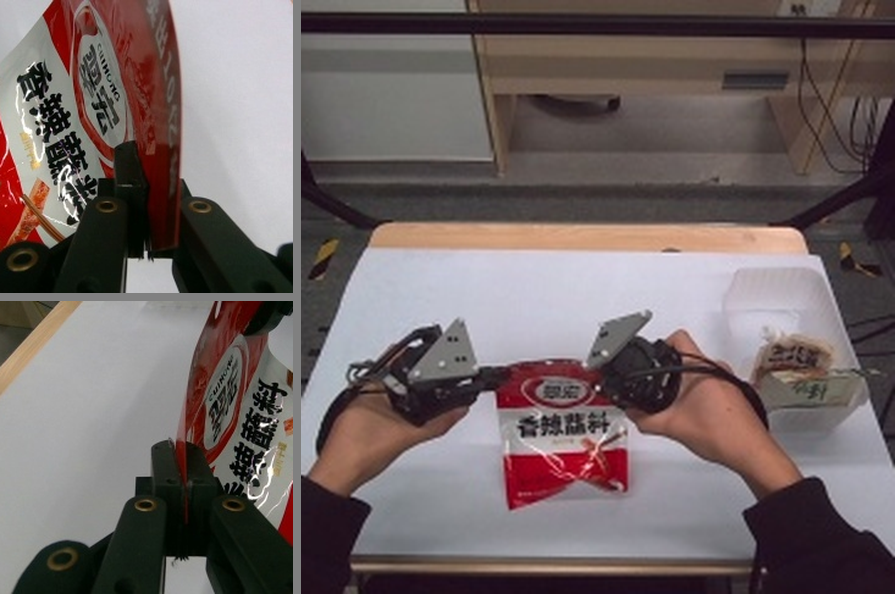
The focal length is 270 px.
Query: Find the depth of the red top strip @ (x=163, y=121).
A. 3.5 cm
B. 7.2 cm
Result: B
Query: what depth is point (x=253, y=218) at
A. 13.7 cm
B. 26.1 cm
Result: B
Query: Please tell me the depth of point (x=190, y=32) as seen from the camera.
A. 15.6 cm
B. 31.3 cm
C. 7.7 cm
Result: B
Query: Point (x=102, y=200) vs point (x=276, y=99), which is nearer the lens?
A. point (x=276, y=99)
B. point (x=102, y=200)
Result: B
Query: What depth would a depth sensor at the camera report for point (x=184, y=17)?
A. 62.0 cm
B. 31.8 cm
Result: B
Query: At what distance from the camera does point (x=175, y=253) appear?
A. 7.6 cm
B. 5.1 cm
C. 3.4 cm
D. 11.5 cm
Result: A
